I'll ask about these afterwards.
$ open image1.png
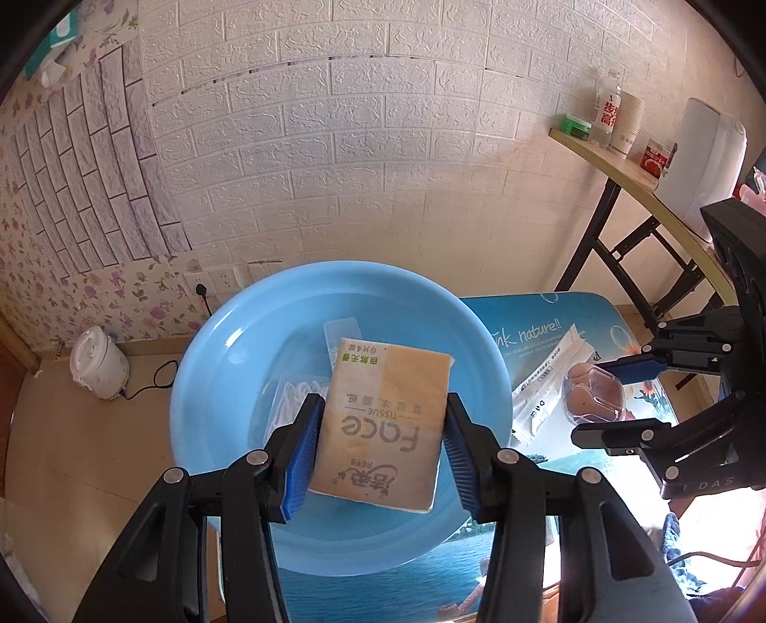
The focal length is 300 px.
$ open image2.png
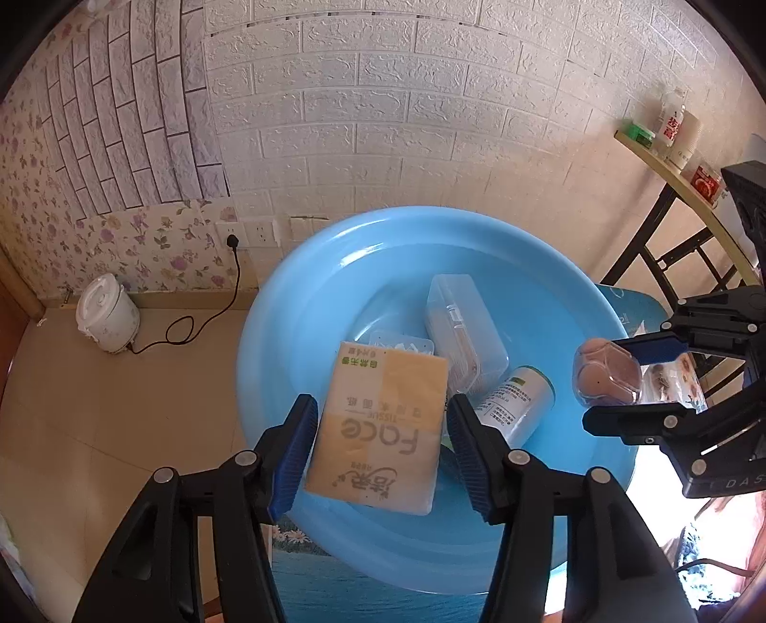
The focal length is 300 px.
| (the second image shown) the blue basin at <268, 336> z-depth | 15 centimetres |
